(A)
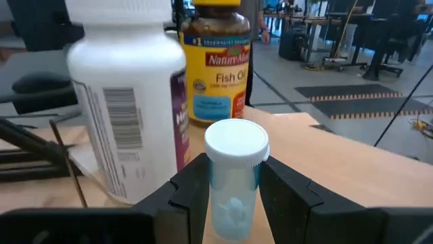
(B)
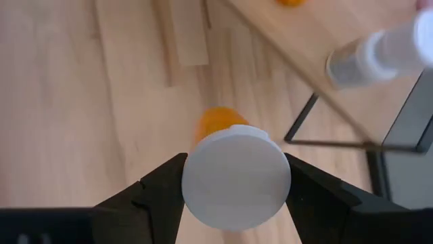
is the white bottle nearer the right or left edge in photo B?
Right
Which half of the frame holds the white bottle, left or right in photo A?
Left
